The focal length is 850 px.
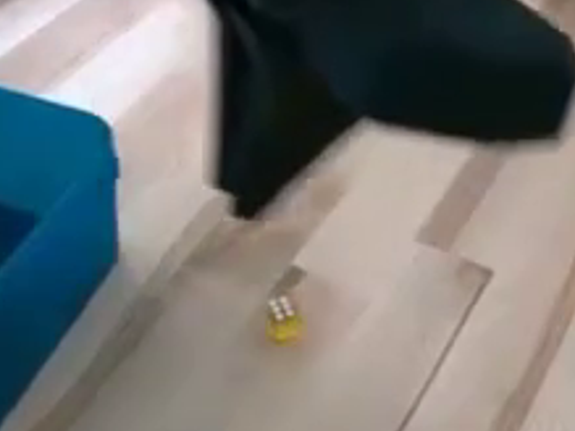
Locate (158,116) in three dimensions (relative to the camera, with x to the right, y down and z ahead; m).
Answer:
(-0.066, -0.051, 0.488)

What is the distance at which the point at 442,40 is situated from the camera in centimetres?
18.8

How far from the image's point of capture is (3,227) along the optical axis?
428 mm

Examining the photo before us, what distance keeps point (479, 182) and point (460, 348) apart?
109 mm

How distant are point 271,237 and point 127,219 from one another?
0.071 metres

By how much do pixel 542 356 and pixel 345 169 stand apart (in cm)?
14.8

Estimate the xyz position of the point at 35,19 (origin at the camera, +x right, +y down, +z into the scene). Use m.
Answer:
(-0.144, -0.113, 0.553)

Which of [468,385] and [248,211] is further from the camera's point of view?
[468,385]

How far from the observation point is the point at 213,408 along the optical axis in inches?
14.07

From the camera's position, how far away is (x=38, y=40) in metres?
0.539

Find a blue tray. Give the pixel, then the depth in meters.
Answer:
[45, 237], 0.349 meters

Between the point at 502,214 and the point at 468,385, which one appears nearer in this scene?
the point at 468,385

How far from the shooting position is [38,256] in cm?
34.6

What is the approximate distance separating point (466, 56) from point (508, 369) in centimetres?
20.8

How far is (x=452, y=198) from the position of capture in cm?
43.8

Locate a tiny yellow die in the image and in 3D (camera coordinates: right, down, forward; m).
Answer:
(282, 311), at (-0.001, 0.043, 0.382)

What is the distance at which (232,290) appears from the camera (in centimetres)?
40.1

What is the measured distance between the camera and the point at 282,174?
28.2cm

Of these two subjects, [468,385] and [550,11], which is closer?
[468,385]
